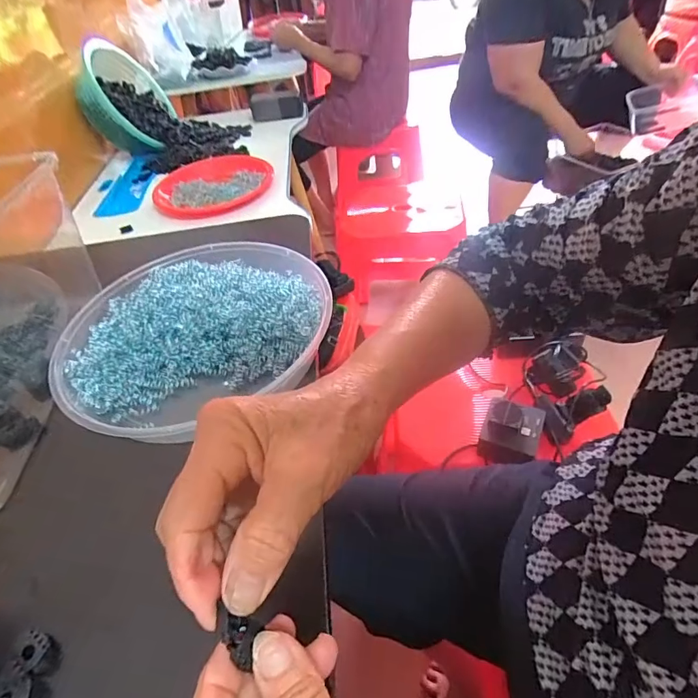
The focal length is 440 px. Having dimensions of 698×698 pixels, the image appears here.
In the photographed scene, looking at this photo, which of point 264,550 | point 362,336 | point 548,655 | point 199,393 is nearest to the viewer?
point 264,550

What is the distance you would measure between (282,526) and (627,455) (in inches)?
7.40

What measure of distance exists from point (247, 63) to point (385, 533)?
1400 millimetres

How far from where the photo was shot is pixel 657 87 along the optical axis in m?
1.40

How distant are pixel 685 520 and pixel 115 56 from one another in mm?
1385

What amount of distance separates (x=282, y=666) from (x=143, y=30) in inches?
63.34

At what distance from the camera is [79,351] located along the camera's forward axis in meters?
0.38

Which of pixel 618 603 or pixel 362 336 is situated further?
pixel 362 336

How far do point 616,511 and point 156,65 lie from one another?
1.62 m

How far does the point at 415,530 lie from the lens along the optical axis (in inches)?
17.95

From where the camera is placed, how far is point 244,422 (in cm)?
18.0

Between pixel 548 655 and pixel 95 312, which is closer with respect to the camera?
pixel 548 655

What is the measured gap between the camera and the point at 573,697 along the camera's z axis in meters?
0.25

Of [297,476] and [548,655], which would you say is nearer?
[297,476]

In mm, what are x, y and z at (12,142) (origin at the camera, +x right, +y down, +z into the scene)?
(-817, -502, 1064)

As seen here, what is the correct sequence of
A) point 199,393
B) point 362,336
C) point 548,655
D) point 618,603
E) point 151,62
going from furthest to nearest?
point 151,62 → point 362,336 → point 199,393 → point 548,655 → point 618,603

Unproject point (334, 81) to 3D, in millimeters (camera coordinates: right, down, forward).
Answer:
(-47, -898, 1469)

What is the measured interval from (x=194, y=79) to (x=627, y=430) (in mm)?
1504

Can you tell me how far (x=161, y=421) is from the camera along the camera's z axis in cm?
35.1

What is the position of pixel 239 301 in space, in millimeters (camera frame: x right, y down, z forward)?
(-96, -42, 386)

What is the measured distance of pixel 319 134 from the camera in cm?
151.3

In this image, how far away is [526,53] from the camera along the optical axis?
4.101 ft

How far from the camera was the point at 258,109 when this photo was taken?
116.1 cm
